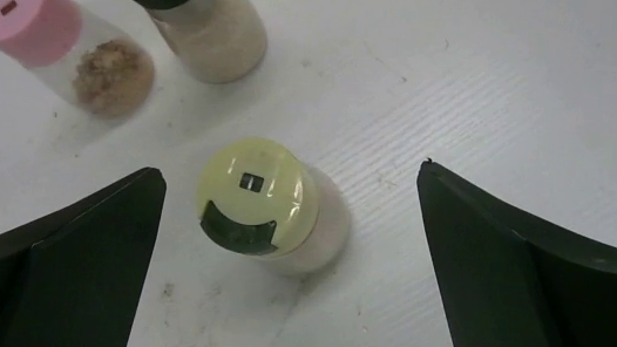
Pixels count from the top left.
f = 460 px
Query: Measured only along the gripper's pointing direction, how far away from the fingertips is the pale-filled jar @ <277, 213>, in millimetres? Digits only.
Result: 6
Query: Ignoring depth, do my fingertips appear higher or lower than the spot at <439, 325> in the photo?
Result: higher
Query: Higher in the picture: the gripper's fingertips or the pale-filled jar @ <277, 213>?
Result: the gripper's fingertips
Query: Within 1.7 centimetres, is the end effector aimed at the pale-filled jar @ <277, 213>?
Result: no
